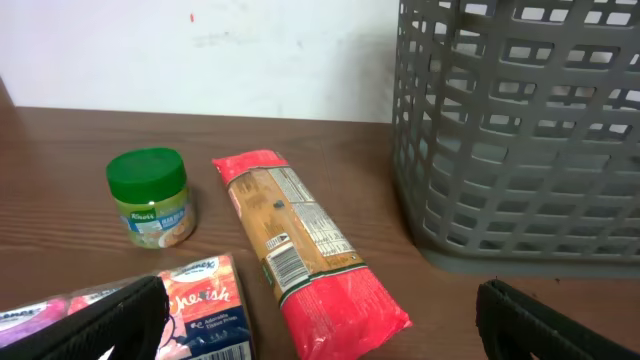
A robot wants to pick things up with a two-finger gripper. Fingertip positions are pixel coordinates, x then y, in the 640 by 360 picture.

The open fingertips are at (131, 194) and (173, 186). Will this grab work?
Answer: No

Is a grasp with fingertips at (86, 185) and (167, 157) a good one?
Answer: No

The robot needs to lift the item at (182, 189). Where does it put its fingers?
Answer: [[102, 202], [197, 179]]

